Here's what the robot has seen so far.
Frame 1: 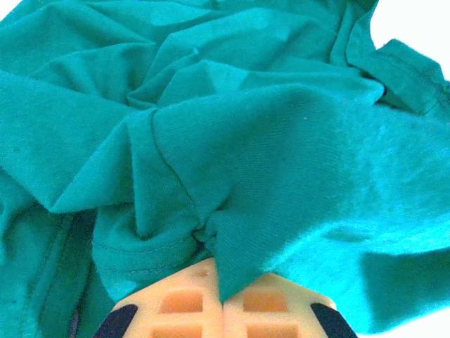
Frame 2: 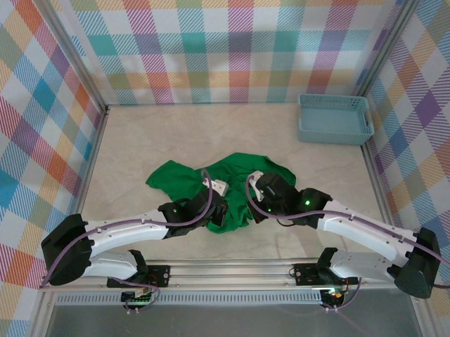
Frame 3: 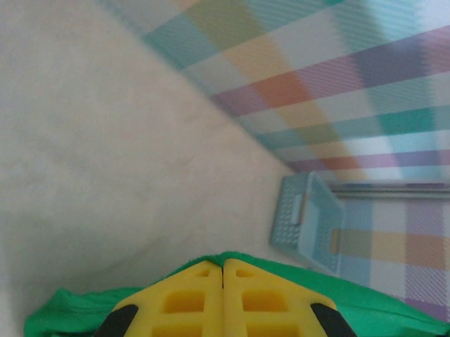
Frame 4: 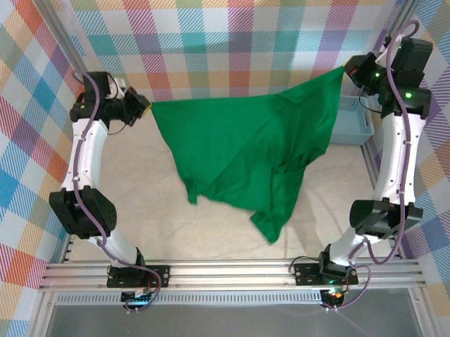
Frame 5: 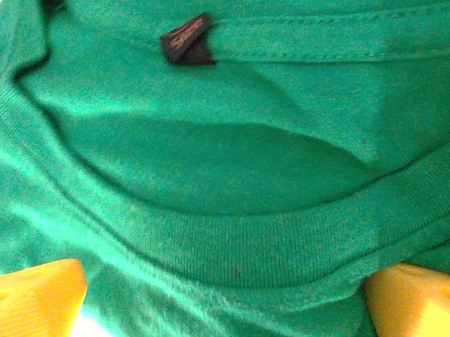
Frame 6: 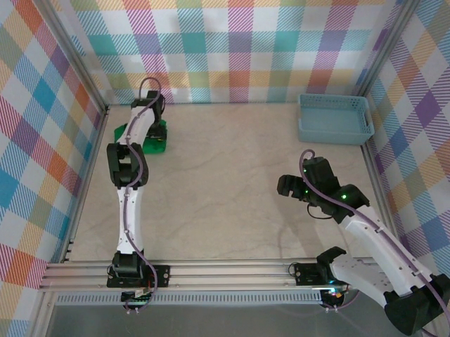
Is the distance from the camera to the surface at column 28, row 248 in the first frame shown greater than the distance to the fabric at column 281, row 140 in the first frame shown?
yes
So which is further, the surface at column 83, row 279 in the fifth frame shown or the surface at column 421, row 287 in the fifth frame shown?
the surface at column 83, row 279 in the fifth frame shown
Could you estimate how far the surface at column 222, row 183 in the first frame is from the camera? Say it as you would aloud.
eight centimetres
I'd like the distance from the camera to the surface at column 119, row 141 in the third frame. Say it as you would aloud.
thirty-nine centimetres
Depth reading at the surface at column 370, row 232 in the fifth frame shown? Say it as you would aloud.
nine centimetres
